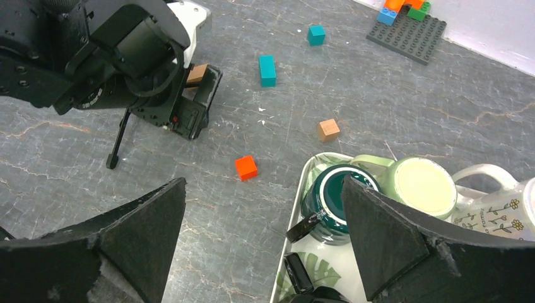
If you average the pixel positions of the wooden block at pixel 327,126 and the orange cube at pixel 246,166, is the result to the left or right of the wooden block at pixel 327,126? left
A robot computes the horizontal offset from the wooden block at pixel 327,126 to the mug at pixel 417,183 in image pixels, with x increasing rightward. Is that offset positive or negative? positive
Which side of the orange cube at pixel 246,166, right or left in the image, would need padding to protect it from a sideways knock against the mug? right
